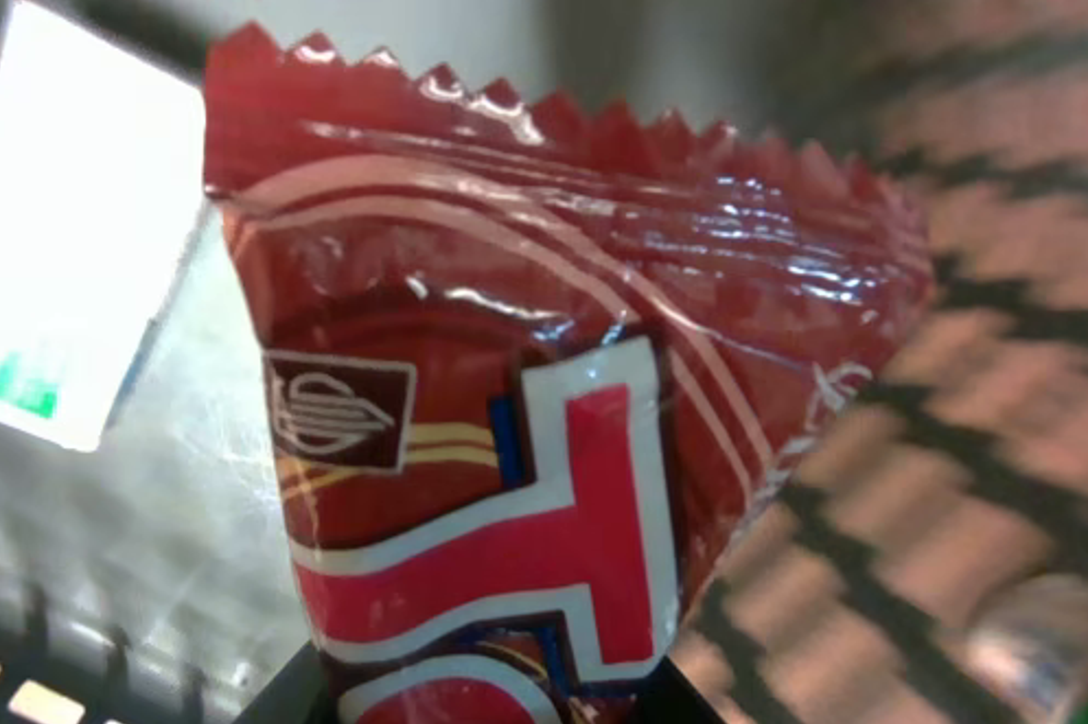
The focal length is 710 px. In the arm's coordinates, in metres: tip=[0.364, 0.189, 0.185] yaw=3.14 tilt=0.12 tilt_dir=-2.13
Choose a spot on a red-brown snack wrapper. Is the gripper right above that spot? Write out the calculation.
Red-brown snack wrapper: pixel (585, 302)
Spot straight below the gripper: (461, 325)
Gap right in the picture ≈ 0.007 m
Gap up in the picture ≈ 0.052 m
Picture right, in the arm's axes = (cos(yaw), sin(yaw)) = (cos(3.14), sin(3.14)) = (-1.000, 0.002)
Picture up, in the arm's axes = (-sin(yaw), cos(yaw)) = (-0.002, -1.000)
Move = gap right × picture right + gap up × picture up = 0.007 × (-1.000, 0.002) + 0.052 × (-0.002, -1.000) = (-0.007, -0.052) m
New position = tip + move = (0.364, 0.189) + (-0.007, -0.052) = (0.357, 0.137) m
Distance to move = √((-0.007)² + (-0.052)²) = 0.052 m
Lined up (within 0.02 m)? 0.052 ≥ 0.02, so no
